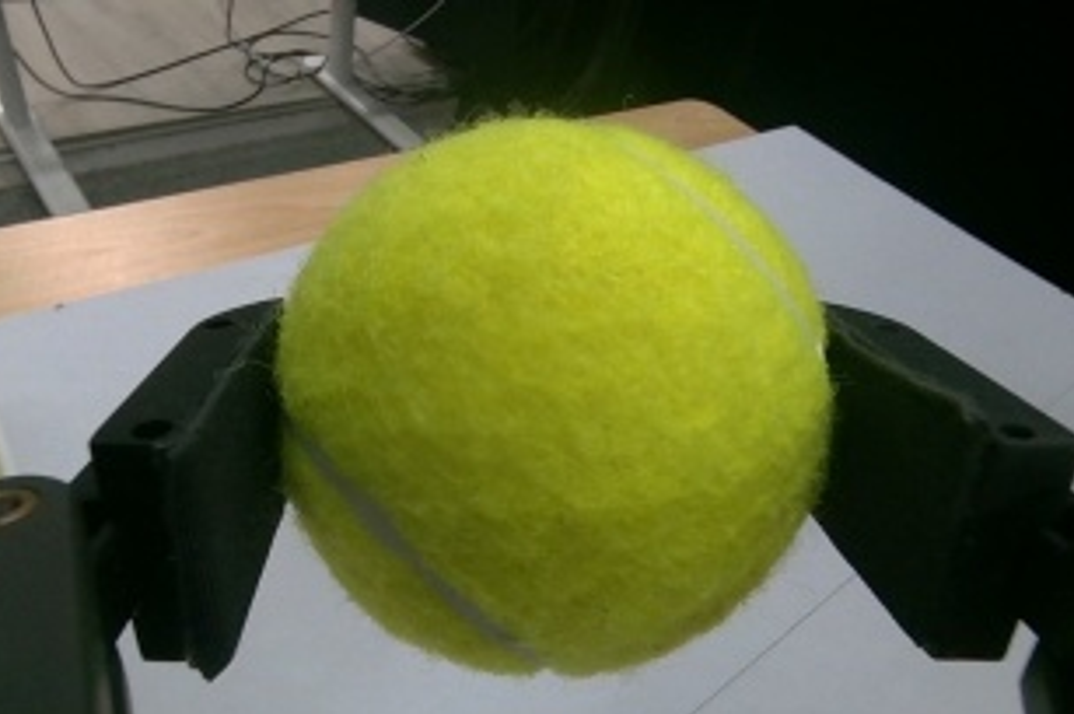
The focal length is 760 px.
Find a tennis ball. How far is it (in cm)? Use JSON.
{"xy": [550, 376], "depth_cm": 7.7}
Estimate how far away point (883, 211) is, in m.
0.581
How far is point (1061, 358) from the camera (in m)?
0.483
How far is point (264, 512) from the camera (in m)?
0.096
